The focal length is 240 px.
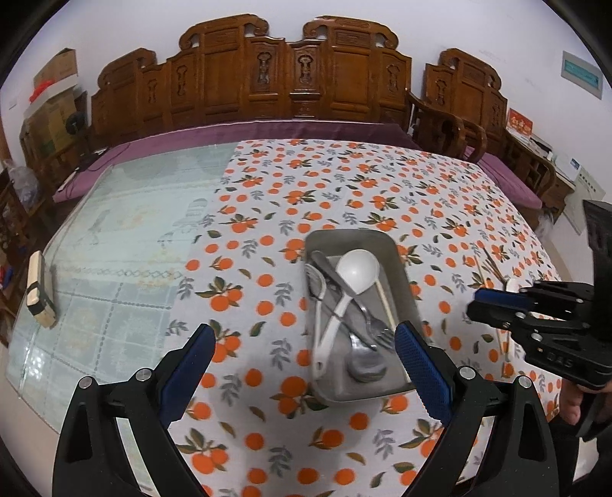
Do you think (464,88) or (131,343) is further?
(464,88)

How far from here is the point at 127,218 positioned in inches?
15.97

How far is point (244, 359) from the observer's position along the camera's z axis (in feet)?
0.80

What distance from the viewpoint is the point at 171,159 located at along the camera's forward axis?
56.8 cm

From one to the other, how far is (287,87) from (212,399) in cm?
132.6

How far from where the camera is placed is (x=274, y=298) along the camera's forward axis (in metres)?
0.30

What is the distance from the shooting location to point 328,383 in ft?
0.75

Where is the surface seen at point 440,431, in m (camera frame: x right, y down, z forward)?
(0.156, 0.198, 0.184)

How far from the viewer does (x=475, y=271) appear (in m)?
0.34

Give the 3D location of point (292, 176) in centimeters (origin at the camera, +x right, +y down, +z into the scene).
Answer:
(-2.7, -18.0, 48.5)

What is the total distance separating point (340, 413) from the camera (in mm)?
209

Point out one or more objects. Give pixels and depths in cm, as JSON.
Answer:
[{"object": "orange-print tablecloth", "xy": [344, 183], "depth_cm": 47.7}, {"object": "white ladle", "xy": [355, 269], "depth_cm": 30.4}, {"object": "slotted white utensil", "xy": [319, 283], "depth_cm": 30.2}]

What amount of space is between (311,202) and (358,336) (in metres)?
0.26

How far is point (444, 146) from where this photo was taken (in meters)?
0.76

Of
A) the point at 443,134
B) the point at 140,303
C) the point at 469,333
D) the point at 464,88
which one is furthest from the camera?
the point at 464,88

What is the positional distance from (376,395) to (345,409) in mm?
38

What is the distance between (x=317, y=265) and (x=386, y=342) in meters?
0.14

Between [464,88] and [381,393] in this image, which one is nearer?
[381,393]
